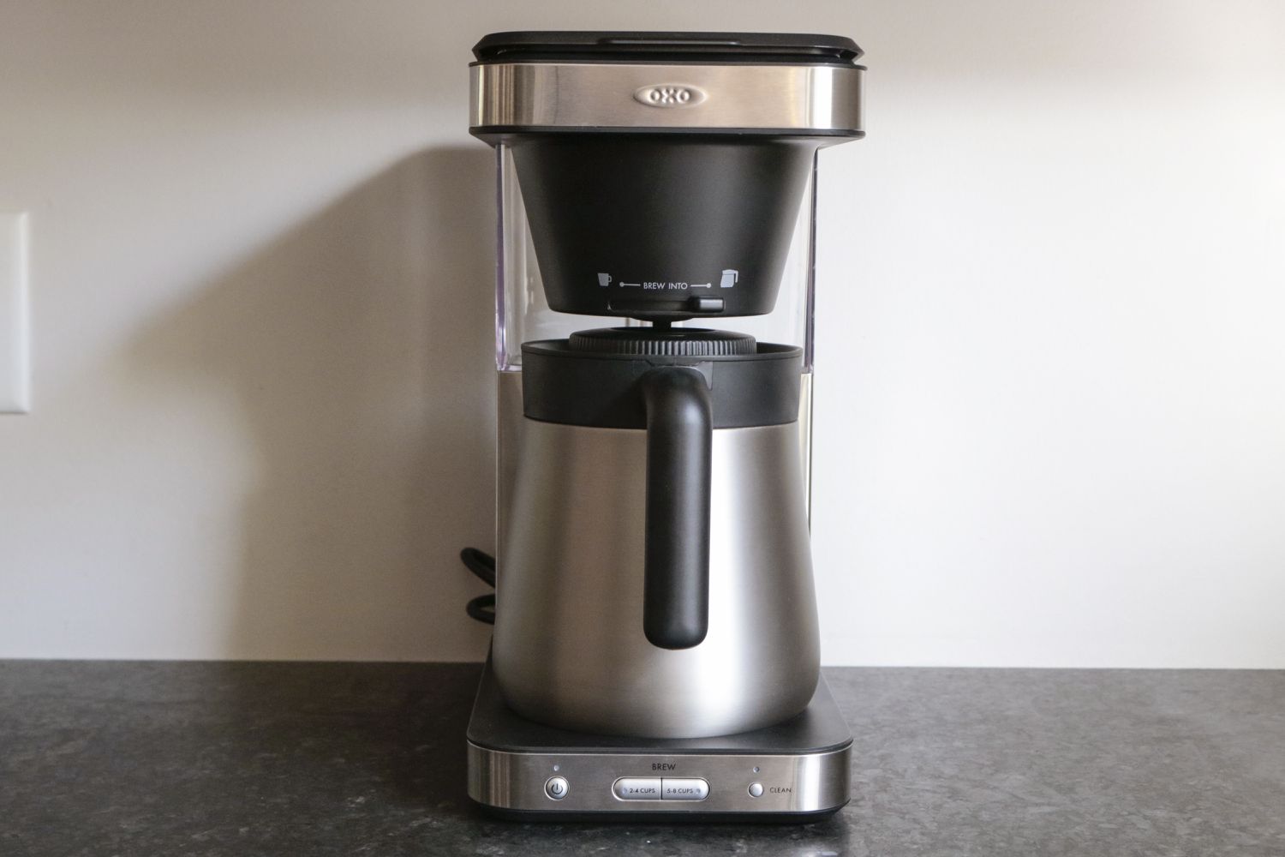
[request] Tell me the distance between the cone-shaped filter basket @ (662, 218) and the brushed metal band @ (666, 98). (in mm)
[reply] Best guess: 55 mm.
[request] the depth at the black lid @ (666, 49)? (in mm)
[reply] Its depth is about 860 mm.
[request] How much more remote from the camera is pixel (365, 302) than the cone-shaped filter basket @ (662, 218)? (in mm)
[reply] It's 255 mm deeper.
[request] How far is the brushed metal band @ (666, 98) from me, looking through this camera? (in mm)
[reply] It's roughly 860 mm from the lens.
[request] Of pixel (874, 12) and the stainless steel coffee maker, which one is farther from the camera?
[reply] Pixel (874, 12) is more distant.
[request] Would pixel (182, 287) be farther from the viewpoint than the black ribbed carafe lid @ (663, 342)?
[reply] yes
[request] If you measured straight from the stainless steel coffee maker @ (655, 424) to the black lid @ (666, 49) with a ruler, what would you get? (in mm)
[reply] Just about 170 mm.
